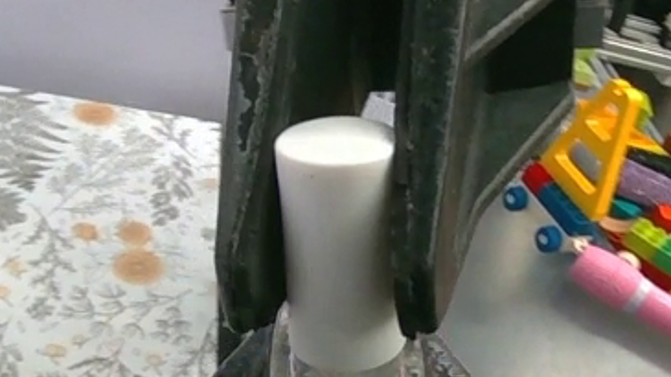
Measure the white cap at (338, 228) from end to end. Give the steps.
Physical size ≈ 3.2 cm
Edges: (333, 118), (345, 369)
Size in pixels = √((345 − 333)² + (369 − 118)²) = 251 px
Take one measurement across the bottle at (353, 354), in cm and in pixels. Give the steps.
Physical size ≈ 2.1 cm
Edges: (272, 354), (420, 354)
Size in pixels = 420 − 272 = 148 px
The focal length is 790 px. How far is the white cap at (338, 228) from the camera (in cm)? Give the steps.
Distance from the camera = focal length × physical size / size in pixels = 790 × 3.2 / 251 = 10.1 cm
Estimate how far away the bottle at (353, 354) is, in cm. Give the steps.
Distance from the camera = focal length × physical size / size in pixels = 790 × 2.1 / 148 = 11.2 cm
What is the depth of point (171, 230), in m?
0.676
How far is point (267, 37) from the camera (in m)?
0.104
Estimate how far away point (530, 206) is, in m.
0.863
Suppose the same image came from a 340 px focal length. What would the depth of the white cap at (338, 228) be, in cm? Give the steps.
Distance from the camera = focal length × physical size / size in pixels = 340 × 3.2 / 251 = 4.3 cm
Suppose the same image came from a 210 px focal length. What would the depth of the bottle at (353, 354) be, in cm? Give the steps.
Distance from the camera = focal length × physical size / size in pixels = 210 × 2.1 / 148 = 3.0 cm
